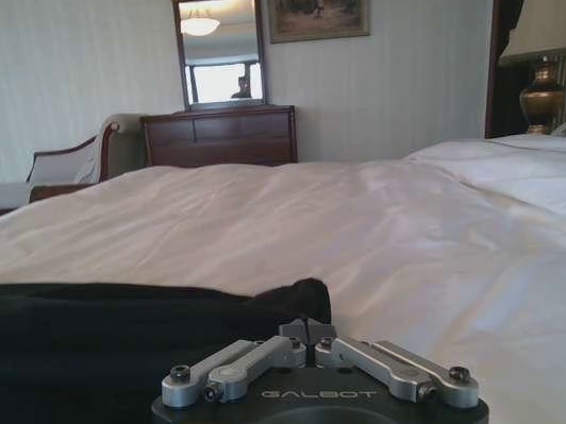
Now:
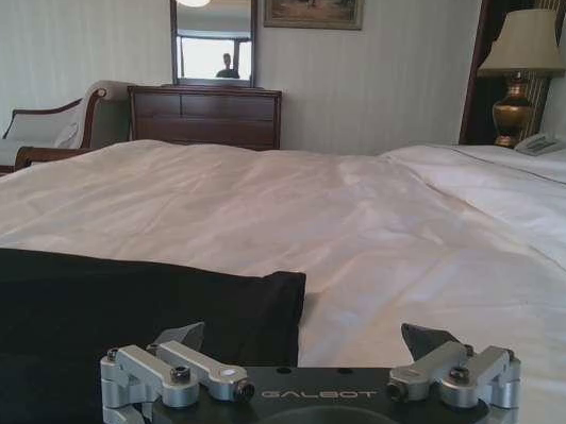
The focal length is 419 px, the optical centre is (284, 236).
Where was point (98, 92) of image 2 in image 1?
[111, 127]
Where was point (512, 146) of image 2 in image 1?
[548, 133]
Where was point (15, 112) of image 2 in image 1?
[36, 154]
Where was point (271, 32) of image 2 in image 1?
[279, 48]
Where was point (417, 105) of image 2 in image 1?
[436, 105]
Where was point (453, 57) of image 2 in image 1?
[469, 52]
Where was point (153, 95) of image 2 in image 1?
[166, 123]
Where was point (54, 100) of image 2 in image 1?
[72, 139]
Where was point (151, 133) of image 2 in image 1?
[166, 161]
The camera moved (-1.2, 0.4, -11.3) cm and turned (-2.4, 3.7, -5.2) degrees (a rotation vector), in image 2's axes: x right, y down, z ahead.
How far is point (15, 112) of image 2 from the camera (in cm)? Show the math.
In image 1: (36, 154)
Lens distortion: small
Corrected for the turn = (36, 154) rotated by (2.4, -3.7, 5.2) degrees = (5, 107)
Parallax in x = 5 − 15 = -10 px
Pixels from centre = 5 − 284 = -279 px
Depth = (focal length × move right − pixels from centre × move ahead) ÷ parallax = (419 × (-1.2) − (-279) × (-11.3)) ÷ (-10) = (-502.8 − 3152.7) ÷ (-10) = -3655.5 ÷ (-10) = 365.6 cm
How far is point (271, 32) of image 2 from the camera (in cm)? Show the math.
In image 1: (279, 48)
Lens distortion: small
Corrected for the turn = (279, 48) rotated by (2.4, -3.7, 5.2) degrees = (270, 25)
Parallax in y = 25 − 32 = -7 px, too small to triangulate
Estimated depth ≈ 345.1 cm
